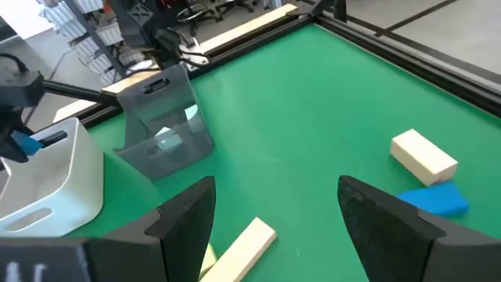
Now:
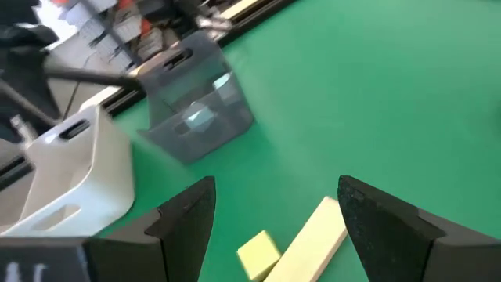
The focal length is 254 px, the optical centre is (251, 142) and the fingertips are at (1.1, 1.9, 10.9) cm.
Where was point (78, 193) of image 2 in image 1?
[53, 198]
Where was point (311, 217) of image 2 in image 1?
[244, 232]
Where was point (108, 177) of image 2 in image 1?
[82, 185]
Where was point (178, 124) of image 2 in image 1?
[151, 146]
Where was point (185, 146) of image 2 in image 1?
[154, 165]
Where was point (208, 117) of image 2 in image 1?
[177, 142]
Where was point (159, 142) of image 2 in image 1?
[131, 160]
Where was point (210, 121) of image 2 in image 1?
[179, 145]
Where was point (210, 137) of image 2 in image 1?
[177, 158]
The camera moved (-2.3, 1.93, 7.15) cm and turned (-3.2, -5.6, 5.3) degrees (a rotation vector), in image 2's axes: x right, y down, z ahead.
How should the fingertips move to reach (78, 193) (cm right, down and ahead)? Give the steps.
Match in image 1: (53, 198)
Lens distortion: small
Without the rotation = (53, 198) rotated by (3.2, 5.6, -5.3) degrees = (97, 196)
Parallax in x = 97 - 78 = 19 px
Pixels from centre = 97 - 251 = -154 px
Depth = (focal length * move right - pixels from centre * move ahead) / parallax = (254 * (-2.3) - (-154) * 7.15) / 19 = (-584.2 - (-1101.1)) / 19 = 516.9 / 19 = 27.2 cm
Right of the camera ~ -18.8 cm
Down from the camera ~ 5.5 cm
Offset = (right, down, depth) - fingertips = (-18.8, 5.5, 27.2) - (1.1, 1.9, 10.9) = (-19.9, 3.6, 16.3) cm
If I closed now, would that point be between the fingertips? no
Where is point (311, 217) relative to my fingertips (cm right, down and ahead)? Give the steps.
Match in image 1: (244, 232)
Lens distortion: small
Without the rotation = (244, 232) rotated by (3.2, 5.6, -5.3) degrees = (276, 216)
Parallax in x = 276 - 311 = -35 px
Pixels from centre = 276 - 251 = 25 px
Depth = (focal length * move right - pixels from centre * move ahead) / parallax = (254 * (-2.3) - 25 * 7.15) / (-35) = (-584.2 - 178.75) / (-35) = -762.95 / (-35) = 21.8 cm
Right of the camera = (x - centre x) * depth / focal length = (311 - 251) * 21.8 / 254 = 5.1 cm
Down from the camera = (y - centre y) * depth / focal length = (217 - 142) * 21.8 / 254 = 6.4 cm
Offset = (right, down, depth) - fingertips = (5.1, 6.4, 21.8) - (1.1, 1.9, 10.9) = (4.0, 4.5, 10.9) cm
If I closed now, would that point be between the fingertips? no
